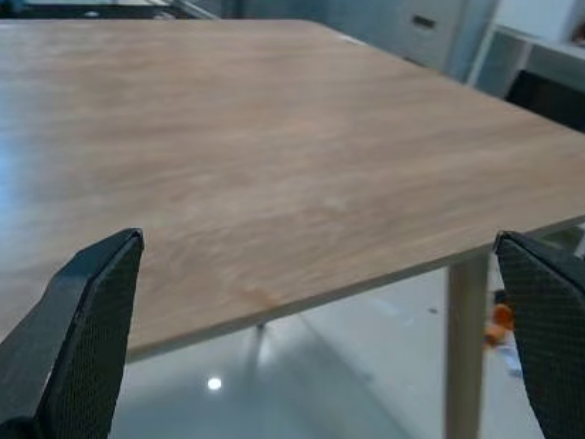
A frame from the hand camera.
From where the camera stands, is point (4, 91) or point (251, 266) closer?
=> Point (251, 266)
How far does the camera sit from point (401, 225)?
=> 0.408 m
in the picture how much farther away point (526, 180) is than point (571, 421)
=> 0.429 m
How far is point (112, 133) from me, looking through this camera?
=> 0.466 m
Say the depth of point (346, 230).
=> 0.389 m
